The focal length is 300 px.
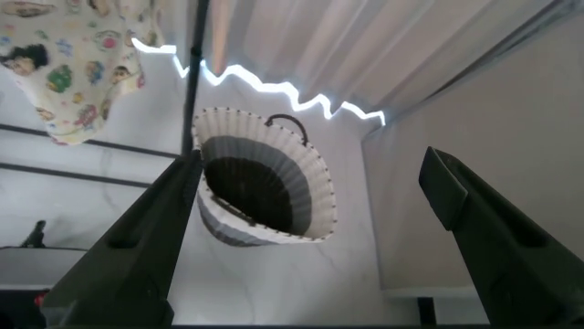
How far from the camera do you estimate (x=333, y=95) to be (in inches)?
62.40

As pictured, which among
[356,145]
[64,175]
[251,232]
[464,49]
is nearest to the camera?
[251,232]

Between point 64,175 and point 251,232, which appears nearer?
point 251,232

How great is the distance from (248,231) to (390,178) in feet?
2.703

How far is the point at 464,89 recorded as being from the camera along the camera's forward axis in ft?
3.821

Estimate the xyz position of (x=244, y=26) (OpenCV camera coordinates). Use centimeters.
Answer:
(-19.1, -56.8, 122.5)

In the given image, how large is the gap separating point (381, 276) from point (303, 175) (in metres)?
0.681

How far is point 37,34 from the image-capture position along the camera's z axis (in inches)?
16.66

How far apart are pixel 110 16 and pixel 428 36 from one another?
1153 mm

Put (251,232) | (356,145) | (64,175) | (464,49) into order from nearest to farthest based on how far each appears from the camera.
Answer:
(251,232) < (64,175) < (464,49) < (356,145)

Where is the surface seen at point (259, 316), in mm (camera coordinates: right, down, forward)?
(-115, 578, 1110)

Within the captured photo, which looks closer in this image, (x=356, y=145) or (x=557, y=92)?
(x=557, y=92)

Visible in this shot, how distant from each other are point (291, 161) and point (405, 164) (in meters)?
0.604

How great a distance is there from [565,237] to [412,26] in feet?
2.891

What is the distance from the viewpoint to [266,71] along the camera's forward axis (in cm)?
145.9

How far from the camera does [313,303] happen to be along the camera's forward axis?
1.201 metres

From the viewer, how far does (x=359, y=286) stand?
51.29 inches

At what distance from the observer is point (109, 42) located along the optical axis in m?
0.547

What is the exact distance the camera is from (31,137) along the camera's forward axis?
1040mm

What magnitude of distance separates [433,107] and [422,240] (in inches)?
22.38

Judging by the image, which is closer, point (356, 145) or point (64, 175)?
point (64, 175)

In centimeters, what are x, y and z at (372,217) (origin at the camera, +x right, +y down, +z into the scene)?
(40.9, 26.8, 146.0)

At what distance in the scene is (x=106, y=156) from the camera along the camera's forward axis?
1.112 m
